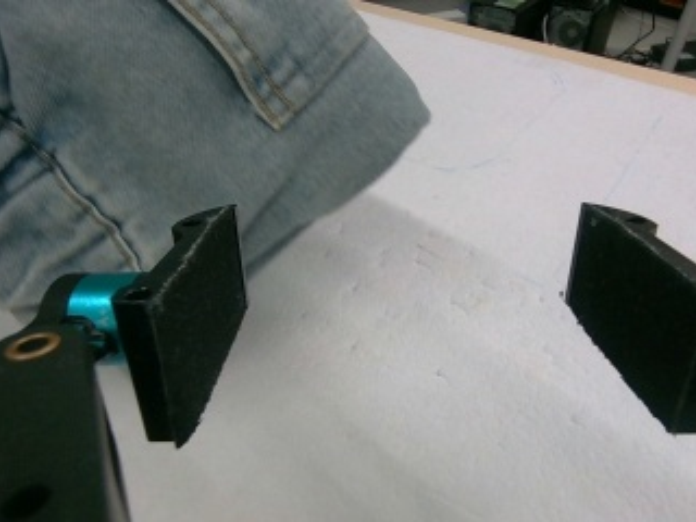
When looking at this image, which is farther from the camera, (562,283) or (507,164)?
(507,164)

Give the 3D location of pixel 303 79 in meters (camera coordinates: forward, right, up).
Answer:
(0.173, -0.016, 0.066)

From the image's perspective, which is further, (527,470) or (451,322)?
(451,322)

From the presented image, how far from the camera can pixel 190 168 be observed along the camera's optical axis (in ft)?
0.571

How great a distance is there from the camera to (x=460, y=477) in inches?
6.45

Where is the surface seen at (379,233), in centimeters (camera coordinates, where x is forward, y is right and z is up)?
(25.4, 1.7, 1.5)

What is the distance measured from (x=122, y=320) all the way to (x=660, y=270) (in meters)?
0.088

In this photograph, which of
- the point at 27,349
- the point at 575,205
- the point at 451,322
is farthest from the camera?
the point at 575,205

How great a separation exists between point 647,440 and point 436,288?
10.3 centimetres

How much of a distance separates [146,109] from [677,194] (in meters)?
0.278

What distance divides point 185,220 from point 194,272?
0.019 metres

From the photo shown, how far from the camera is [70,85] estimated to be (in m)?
0.159

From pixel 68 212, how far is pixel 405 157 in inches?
7.73

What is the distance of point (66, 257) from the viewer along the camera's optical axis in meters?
0.176

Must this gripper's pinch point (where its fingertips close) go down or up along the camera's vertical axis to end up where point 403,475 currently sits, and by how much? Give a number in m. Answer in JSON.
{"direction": "down", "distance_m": 0.069}

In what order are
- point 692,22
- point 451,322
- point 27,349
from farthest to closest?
point 692,22 → point 451,322 → point 27,349

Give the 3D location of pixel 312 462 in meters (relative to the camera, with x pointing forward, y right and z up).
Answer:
(0.171, -0.013, -0.073)

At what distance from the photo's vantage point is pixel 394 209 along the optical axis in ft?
0.880

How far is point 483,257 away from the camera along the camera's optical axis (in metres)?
0.238

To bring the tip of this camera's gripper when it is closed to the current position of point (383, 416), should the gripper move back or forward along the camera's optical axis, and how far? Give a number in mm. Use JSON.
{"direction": "forward", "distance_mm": 70}

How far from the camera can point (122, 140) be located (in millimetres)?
168

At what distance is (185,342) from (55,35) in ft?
0.417

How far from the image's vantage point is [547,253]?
0.779 feet

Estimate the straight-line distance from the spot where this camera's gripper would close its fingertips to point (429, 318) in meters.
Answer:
0.105

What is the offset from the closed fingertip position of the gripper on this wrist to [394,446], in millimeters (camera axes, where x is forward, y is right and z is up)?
(61, 3, -62)

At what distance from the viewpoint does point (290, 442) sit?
177 mm

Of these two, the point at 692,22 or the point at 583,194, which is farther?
the point at 692,22
